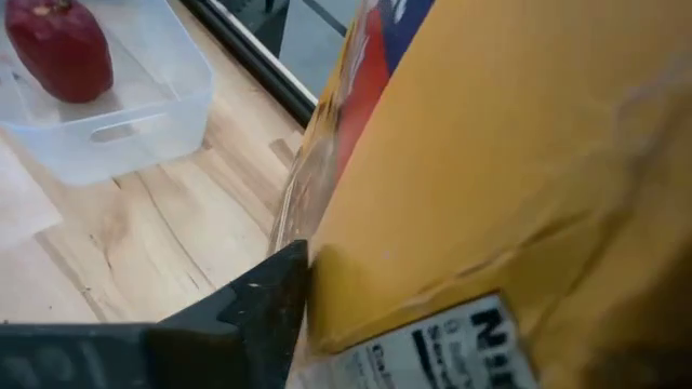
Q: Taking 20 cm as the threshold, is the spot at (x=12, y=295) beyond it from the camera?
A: yes
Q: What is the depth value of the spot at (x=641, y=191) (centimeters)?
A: about 3.9 cm
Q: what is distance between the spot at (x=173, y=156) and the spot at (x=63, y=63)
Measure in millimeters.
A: about 103 mm
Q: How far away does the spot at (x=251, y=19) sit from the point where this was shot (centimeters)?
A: about 92.3 cm
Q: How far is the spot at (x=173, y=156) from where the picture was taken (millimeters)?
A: about 321 mm
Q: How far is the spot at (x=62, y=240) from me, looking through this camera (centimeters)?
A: about 26.1 cm
